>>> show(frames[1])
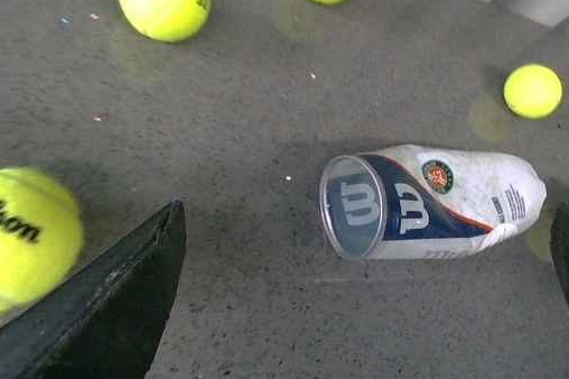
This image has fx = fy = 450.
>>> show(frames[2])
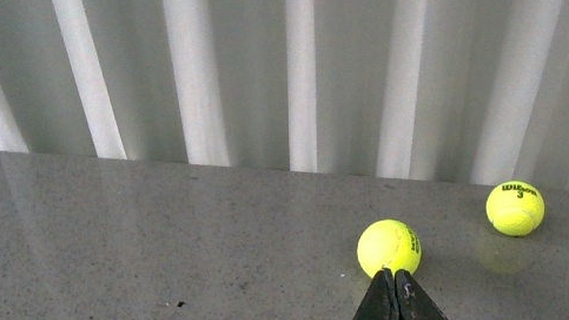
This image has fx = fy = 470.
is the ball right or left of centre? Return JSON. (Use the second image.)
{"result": "right"}
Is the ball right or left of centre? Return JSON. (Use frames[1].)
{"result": "left"}
